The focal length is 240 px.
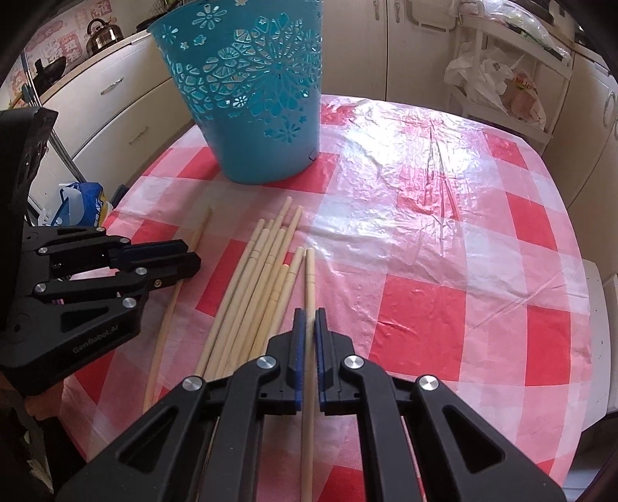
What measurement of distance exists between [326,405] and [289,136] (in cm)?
16.9

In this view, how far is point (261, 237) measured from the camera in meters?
0.163

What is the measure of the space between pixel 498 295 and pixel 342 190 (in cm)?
14.0

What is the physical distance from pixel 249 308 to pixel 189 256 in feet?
0.178

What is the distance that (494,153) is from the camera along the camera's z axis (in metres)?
0.190

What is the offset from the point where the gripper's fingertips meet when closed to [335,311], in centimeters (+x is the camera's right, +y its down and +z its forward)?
(1.3, -0.7, 0.3)

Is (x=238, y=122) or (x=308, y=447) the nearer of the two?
(x=308, y=447)

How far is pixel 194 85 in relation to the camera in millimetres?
107

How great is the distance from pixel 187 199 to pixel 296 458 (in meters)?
0.219

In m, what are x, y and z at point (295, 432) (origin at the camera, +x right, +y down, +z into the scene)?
(-0.008, 0.089, 0.098)

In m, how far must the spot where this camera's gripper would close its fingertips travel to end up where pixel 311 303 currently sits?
0.012

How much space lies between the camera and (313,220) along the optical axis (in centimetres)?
16.7

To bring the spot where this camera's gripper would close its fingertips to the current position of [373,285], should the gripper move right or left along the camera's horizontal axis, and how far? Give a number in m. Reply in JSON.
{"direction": "right", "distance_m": 0.036}

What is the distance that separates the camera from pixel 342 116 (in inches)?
9.65

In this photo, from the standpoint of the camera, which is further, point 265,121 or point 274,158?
point 274,158

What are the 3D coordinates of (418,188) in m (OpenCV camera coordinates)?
(0.087, -0.057, 0.173)

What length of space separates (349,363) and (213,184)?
196mm

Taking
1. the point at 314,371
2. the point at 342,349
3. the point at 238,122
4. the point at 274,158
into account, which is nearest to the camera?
the point at 342,349

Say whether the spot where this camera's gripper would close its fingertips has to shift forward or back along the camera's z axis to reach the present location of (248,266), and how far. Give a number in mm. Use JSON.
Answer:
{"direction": "forward", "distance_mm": 21}

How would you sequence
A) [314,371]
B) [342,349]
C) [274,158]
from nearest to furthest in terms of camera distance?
[342,349]
[314,371]
[274,158]

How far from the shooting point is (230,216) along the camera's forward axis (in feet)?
0.587

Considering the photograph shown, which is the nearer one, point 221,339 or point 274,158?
point 221,339

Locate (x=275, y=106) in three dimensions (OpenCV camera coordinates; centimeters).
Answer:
(-2.3, -10.2, 13.4)

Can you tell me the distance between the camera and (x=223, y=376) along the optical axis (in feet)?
0.379

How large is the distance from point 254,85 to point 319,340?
0.146 metres

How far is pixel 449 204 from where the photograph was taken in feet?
0.530

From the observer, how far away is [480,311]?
0.117m
